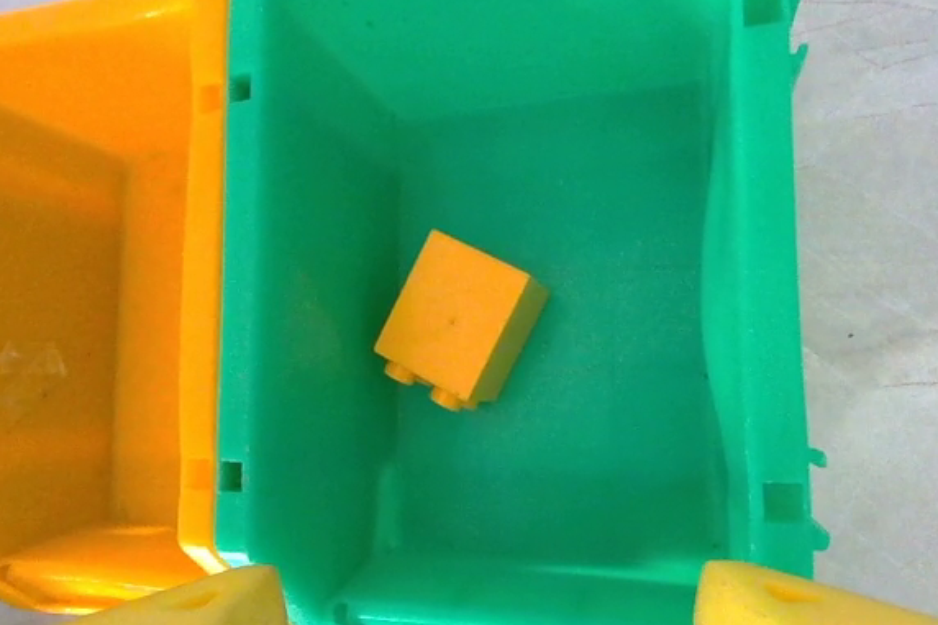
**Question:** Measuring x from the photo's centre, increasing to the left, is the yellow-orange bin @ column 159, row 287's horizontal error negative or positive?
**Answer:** positive

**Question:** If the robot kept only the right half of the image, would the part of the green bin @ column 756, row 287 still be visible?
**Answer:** yes

